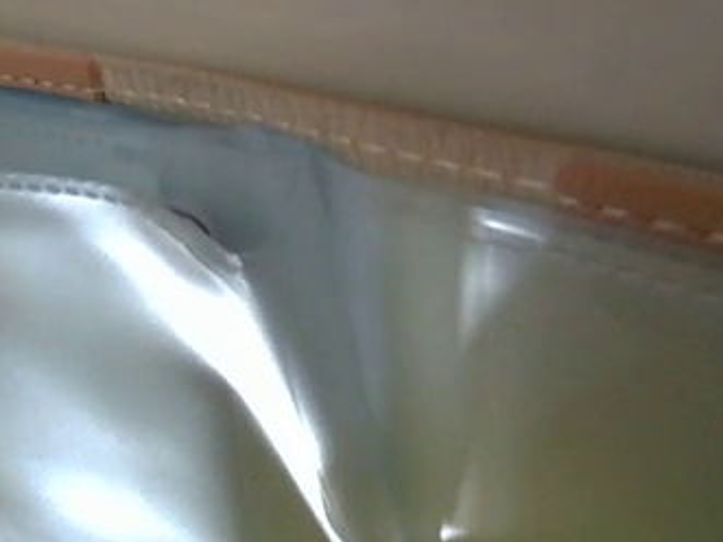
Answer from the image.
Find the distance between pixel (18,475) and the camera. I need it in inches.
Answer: Roughly 3.8 in.
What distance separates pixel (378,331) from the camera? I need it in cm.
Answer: Estimated at 6.9 cm.
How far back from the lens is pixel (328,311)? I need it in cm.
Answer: 7.0 cm from the camera.
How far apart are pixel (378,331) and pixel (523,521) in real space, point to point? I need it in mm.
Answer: Somewhere around 19 mm.
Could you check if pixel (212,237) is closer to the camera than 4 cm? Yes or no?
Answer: no
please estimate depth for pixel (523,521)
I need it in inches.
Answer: Approximately 2.7 in.
